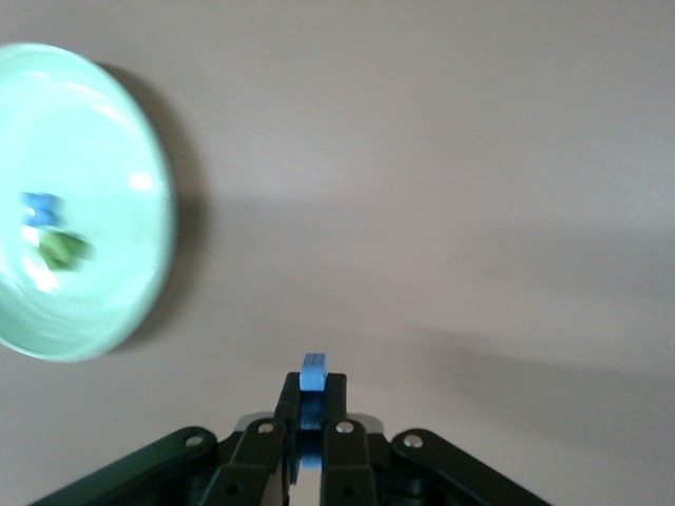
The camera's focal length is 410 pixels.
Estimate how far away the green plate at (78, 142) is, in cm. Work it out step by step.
Real size ≈ 18.2 cm
Edges: (87, 60), (87, 357)
Apparent size = 357 - 60 = 297 px
Depth = focal length · real size / apparent size = 410 · 18.2 / 297 = 25.1 cm
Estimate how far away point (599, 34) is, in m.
0.187
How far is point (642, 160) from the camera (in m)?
0.188
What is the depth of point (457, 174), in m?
0.210
